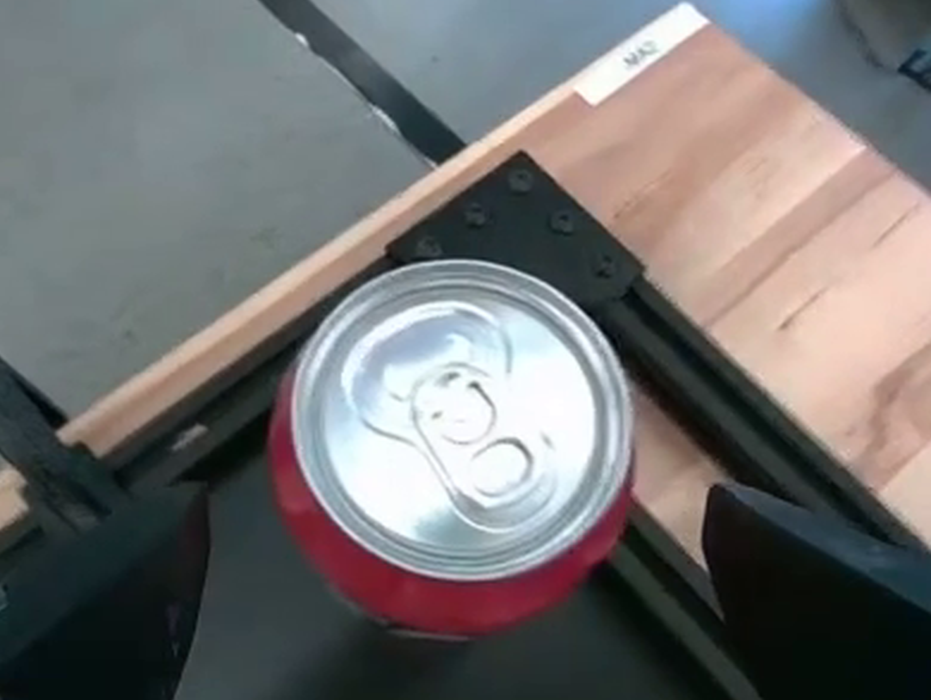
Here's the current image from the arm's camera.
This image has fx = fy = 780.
How far does the hand need to go straight ahead to be even with the loose red can @ (449, 440)? Roughly is fine.
Answer: 11 mm
